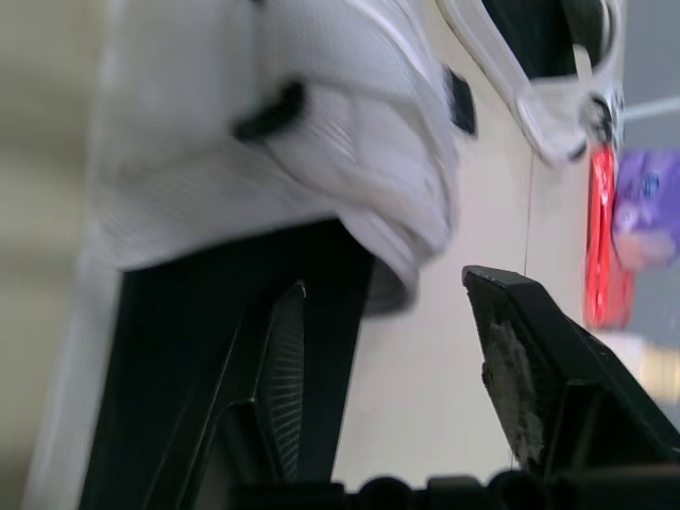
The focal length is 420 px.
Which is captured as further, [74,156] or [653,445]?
[74,156]

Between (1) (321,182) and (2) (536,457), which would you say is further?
(1) (321,182)

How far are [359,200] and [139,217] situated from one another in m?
0.051

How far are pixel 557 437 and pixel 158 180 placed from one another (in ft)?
0.310

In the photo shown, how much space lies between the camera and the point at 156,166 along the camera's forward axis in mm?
95

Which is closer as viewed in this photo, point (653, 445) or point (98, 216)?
point (653, 445)

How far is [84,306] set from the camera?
0.308 feet

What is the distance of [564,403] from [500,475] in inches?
0.57

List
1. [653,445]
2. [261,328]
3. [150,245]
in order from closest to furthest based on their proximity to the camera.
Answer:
[653,445], [261,328], [150,245]

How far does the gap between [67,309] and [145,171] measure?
0.039 metres

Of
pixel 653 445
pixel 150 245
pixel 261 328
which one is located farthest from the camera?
pixel 150 245

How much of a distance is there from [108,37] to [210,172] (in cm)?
4.4

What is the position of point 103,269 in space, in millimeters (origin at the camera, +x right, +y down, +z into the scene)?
(-55, 3, 95)

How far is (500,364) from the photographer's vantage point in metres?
0.081

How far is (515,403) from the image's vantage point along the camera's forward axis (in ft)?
0.246

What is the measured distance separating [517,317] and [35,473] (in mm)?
114

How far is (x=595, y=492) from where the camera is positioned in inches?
1.96

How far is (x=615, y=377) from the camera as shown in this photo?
0.061 meters

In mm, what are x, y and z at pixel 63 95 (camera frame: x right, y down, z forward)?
(-68, -39, 98)

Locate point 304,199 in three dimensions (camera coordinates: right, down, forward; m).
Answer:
(-0.009, -0.013, 0.096)

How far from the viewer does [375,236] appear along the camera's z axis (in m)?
0.106

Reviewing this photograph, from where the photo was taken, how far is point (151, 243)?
95mm

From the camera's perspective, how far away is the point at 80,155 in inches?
3.90
